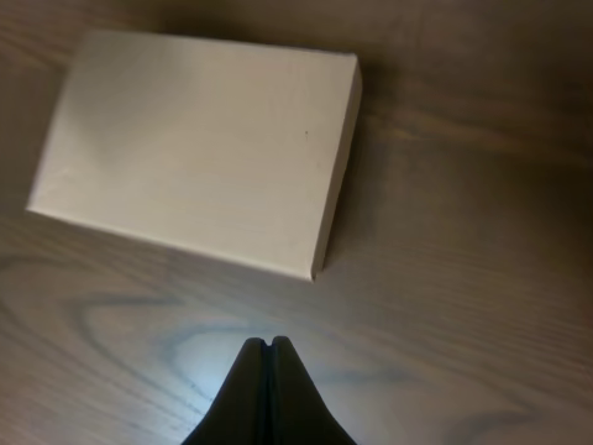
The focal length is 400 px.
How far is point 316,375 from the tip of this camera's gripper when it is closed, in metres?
0.241

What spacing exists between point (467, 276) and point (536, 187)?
0.279 ft

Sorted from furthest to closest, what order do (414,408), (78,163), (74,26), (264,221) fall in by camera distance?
1. (74,26)
2. (414,408)
3. (78,163)
4. (264,221)

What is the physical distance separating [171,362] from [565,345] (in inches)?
11.86

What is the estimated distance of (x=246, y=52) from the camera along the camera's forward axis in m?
0.250

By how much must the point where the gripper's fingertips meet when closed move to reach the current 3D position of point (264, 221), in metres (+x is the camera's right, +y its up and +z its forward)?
(-0.010, 0.035, 0.140)

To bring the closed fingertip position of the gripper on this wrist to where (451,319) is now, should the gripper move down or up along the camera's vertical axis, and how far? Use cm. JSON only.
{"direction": "down", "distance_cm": 3.9}

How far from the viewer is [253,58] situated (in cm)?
24.9

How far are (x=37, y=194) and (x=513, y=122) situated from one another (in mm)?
356

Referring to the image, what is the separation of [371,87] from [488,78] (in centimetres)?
9.1

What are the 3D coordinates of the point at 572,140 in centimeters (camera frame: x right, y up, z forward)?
(20.8, 6.2, 31.9)

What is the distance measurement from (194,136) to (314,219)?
9.2 centimetres

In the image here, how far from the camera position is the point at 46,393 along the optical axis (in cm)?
34.5

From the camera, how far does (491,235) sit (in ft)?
1.041

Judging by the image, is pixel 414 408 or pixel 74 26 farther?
pixel 74 26

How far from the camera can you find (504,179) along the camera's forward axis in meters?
0.321

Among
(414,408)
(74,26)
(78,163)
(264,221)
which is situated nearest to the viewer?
(264,221)

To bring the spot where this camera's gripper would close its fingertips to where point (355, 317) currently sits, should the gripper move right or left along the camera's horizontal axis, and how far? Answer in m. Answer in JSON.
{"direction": "right", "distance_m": 0.054}

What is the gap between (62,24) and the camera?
0.392 meters

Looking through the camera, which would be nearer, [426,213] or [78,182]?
[78,182]

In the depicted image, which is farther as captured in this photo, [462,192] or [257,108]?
[462,192]

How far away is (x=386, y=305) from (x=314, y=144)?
0.494ft

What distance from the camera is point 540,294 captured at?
1.009ft

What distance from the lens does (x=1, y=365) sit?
35.4 centimetres

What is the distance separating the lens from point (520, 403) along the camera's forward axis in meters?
0.299

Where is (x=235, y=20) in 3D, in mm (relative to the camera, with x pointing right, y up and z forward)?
(-57, 188, 367)

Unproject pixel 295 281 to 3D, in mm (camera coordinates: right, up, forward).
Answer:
(-1, -48, 330)
